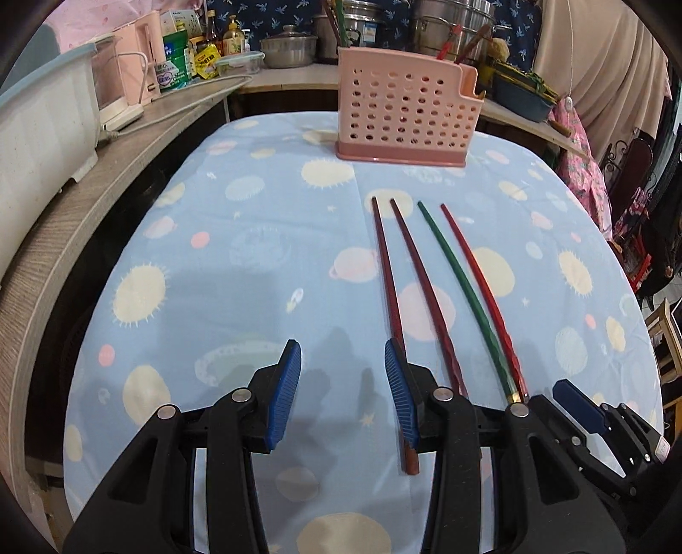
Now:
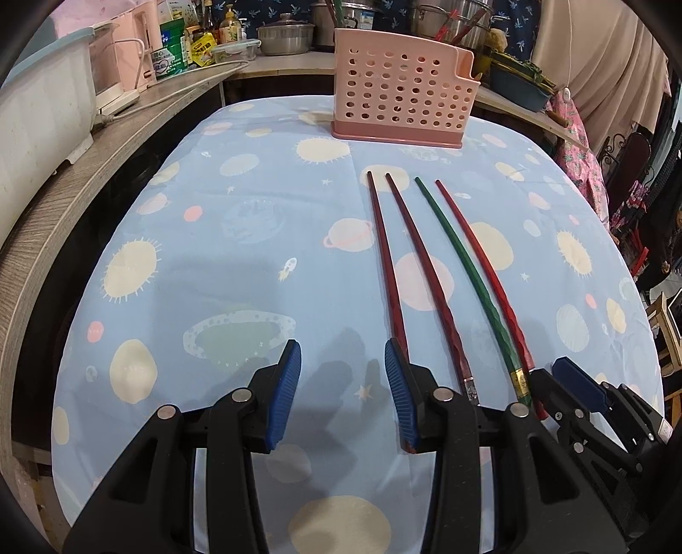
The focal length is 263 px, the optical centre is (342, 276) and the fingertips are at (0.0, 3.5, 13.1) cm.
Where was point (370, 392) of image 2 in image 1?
[373, 419]
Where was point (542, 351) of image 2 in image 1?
[537, 378]
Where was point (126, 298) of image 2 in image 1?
[137, 324]
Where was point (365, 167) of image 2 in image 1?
[370, 192]
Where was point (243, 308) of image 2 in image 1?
[252, 338]
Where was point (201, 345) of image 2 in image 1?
[213, 374]
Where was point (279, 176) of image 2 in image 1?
[284, 202]
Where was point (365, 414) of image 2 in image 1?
[368, 439]
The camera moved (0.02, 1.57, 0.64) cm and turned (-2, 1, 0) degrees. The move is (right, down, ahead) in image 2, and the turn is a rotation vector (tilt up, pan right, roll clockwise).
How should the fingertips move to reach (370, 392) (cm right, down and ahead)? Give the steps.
Same point in image 1: (373, 419)
Lens distortion: too large to triangulate
Depth by eye ≈ 13.8 cm
Right of the camera ≈ 1.6 cm
Down from the camera ≈ 6.6 cm
Offset = (right, down, depth) - fingertips = (1.6, 6.6, 13.8) - (0.0, 3.5, 13.1) = (1.6, 3.1, 0.7) cm
Would the fingertips close on that exact spot? no
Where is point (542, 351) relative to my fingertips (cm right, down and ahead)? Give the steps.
Same point in image 1: (537, 378)
Lens distortion: too large to triangulate
Depth by eye ≈ 15.1 cm
Right of the camera ≈ 15.4 cm
Down from the camera ≈ 5.8 cm
Offset = (right, down, depth) - fingertips = (15.4, 5.8, 15.1) - (0.0, 3.5, 13.1) = (15.4, 2.3, 2.0) cm
Would the fingertips close on that exact spot? no
